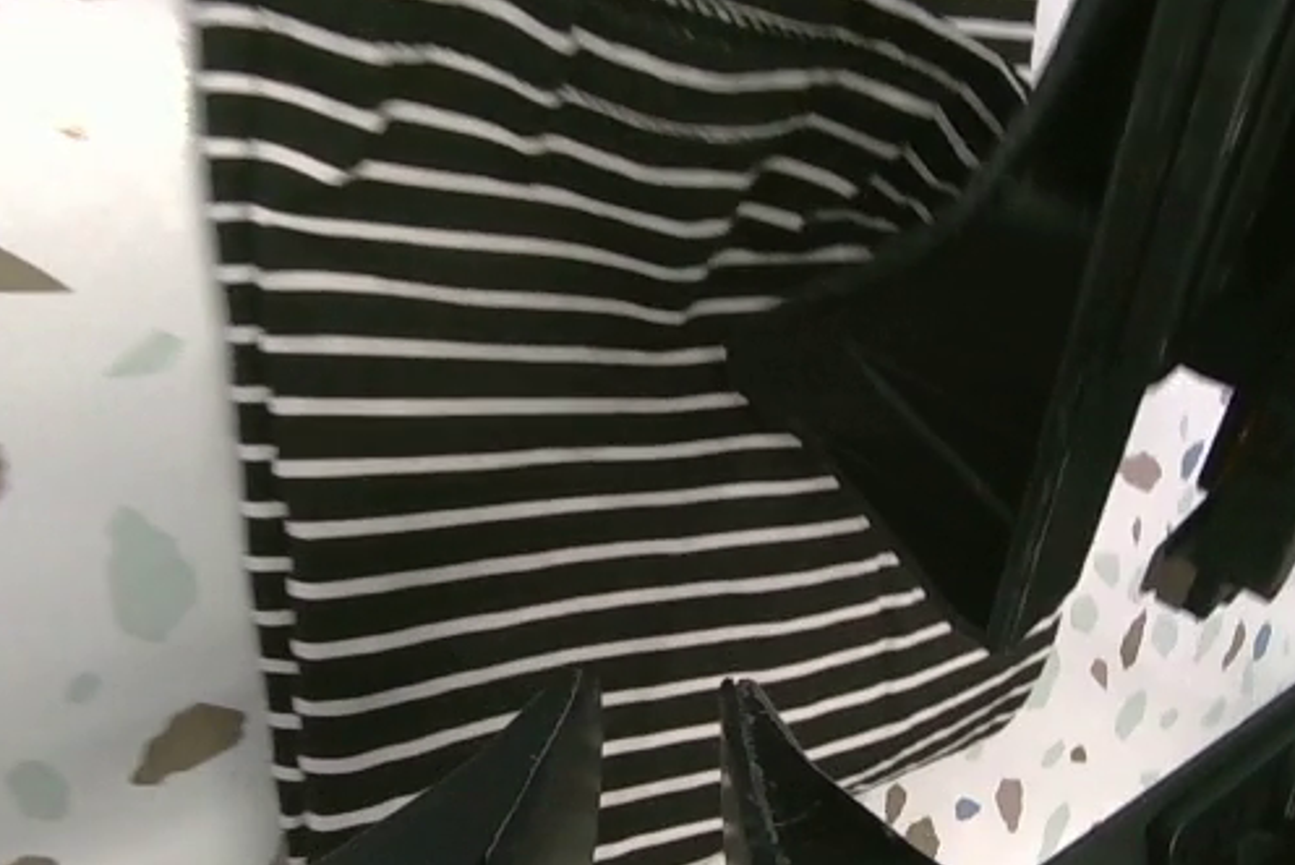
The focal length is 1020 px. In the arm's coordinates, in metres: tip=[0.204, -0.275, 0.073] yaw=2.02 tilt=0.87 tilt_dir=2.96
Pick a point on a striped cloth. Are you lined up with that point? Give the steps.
Striped cloth: pixel (531, 139)
Where the gripper would land, going straight down: (486, 607)
Offset right in the picture ≈ 0.009 m
Offset up in the picture ≈ 0.087 m
Picture right, in the arm's axes = (cos(yaw), sin(yaw)) = (cos(2.02), sin(2.02)) = (-0.434, 0.901)
Picture up, in the arm's axes = (-sin(yaw), cos(yaw)) = (-0.901, -0.434)
Move = offset right × picture right + offset up × picture up = 0.009 × (-0.434, 0.901) + 0.087 × (-0.901, -0.434) = (-0.082, -0.030) m
Goal = tip + move = (0.204, -0.275) + (-0.082, -0.030) = (0.122, -0.305) m
Distance to move = √((-0.082)² + (-0.030)²) = 0.087 m
Lined up (within 0.02 m)? 0.087 ≥ 0.02, so no
